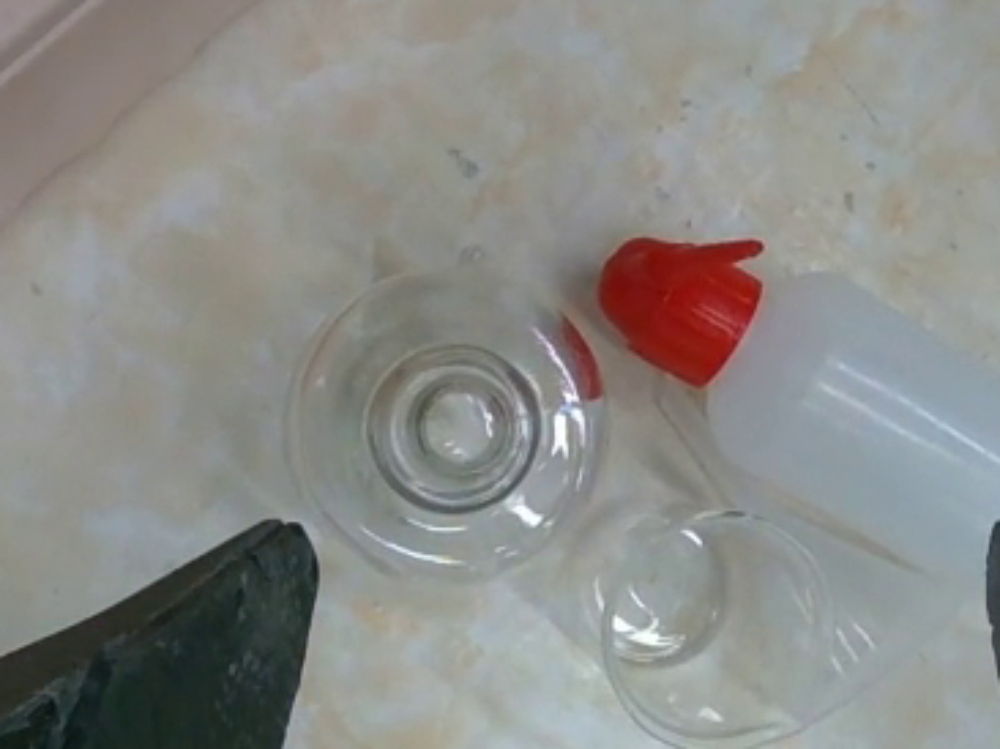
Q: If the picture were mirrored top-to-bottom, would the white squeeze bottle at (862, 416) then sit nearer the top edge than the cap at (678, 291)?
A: yes
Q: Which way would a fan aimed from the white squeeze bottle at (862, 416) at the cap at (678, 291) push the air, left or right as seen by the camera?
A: left
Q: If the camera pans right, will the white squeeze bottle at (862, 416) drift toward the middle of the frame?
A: yes
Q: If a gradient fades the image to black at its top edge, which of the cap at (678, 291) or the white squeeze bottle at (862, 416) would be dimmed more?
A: the cap
